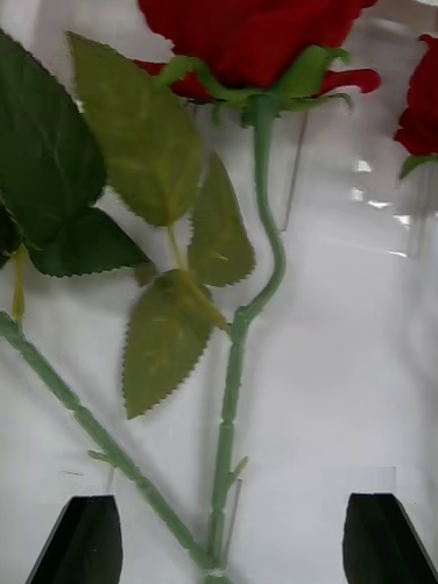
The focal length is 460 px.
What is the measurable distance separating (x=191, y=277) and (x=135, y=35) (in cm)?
11.3

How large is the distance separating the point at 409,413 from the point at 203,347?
9.0cm

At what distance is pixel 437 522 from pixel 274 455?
7.5 centimetres

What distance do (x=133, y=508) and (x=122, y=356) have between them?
0.196 feet

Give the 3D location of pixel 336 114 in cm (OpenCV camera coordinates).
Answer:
(5.2, -8.0, 20.2)

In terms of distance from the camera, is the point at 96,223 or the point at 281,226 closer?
the point at 96,223

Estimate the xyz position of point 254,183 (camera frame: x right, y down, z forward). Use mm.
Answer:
(15, -47, 194)

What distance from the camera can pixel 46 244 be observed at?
0.159 m

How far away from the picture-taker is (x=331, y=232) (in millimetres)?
197

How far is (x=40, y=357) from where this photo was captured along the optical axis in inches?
7.30

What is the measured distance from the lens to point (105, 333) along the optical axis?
0.624 ft

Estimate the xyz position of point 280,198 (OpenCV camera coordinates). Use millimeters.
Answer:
(26, -41, 197)

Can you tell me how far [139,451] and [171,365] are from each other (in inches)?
1.41

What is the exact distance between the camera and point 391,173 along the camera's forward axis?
0.203m

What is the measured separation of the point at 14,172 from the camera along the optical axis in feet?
0.456

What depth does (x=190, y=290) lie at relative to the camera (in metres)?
0.184

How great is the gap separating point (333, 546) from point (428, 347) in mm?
90

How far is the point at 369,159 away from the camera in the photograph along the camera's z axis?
0.664 feet

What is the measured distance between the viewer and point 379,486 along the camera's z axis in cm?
18.9

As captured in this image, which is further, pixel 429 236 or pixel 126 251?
pixel 429 236
